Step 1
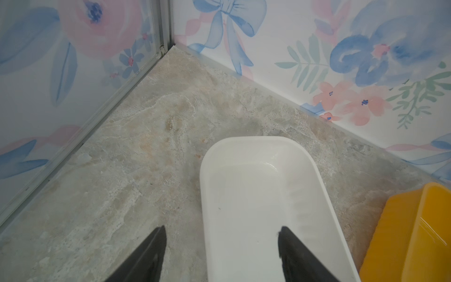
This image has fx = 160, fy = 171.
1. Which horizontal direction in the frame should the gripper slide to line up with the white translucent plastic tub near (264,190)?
Right
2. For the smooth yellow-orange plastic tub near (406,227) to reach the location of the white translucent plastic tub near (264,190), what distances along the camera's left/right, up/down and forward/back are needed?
Left: 197 mm, up: 41 mm, forward: 33 mm
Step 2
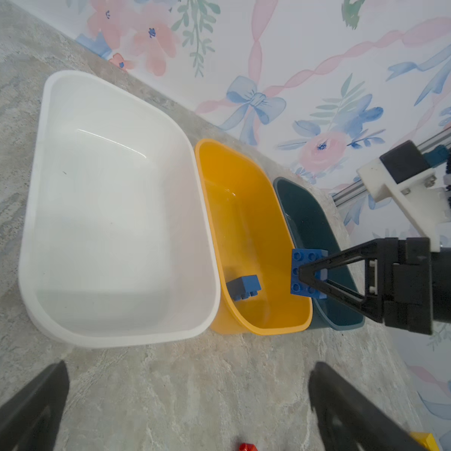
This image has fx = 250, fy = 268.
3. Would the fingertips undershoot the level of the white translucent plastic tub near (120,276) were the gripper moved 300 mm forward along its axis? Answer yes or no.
No
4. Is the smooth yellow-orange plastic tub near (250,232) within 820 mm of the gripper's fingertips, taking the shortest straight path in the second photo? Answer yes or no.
Yes
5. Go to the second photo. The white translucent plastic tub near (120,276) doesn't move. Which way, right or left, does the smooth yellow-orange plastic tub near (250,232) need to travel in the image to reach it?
Left
